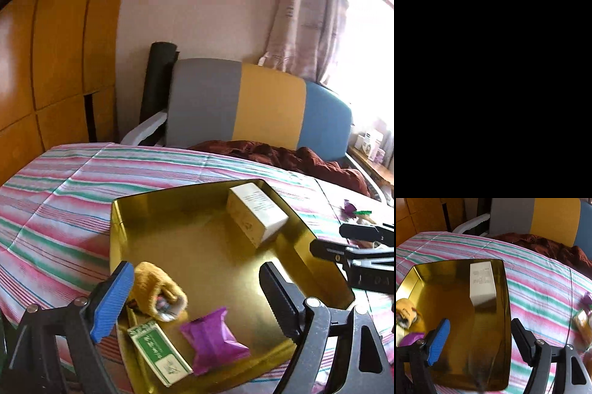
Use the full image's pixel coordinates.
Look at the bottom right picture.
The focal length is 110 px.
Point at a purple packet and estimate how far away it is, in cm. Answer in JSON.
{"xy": [412, 338], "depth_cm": 17.1}
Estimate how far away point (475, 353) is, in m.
0.185
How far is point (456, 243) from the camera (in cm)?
45.6
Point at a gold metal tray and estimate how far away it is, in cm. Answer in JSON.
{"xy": [449, 293], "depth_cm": 27.8}
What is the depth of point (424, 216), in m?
0.749
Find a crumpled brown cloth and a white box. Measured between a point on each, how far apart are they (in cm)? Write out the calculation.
Crumpled brown cloth: at (562, 249), depth ≈ 54.8 cm
White box: at (482, 283), depth ≈ 22.0 cm
Offset in the image plane ≈ 61.6 cm
Depth offset = 54.8 - 22.0 = 32.8 cm
Straight-line distance = sqrt(offset in the image plane^2 + depth offset^2) = sqrt(61.6^2 + 32.8^2) = 69.8 cm
